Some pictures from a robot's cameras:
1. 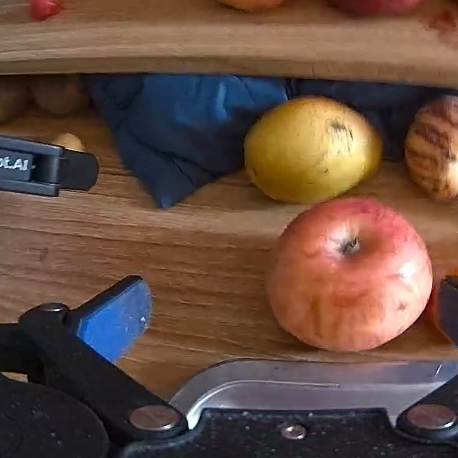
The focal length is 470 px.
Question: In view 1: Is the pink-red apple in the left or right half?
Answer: right

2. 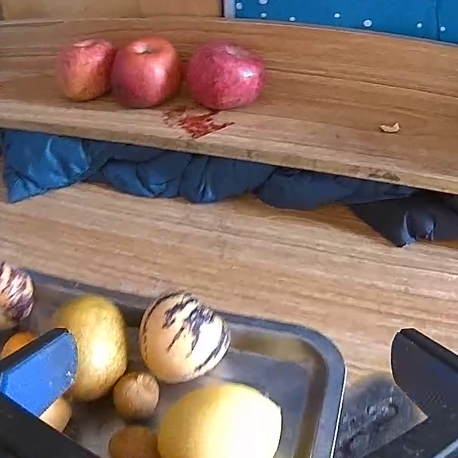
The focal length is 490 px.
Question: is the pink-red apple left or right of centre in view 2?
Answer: left

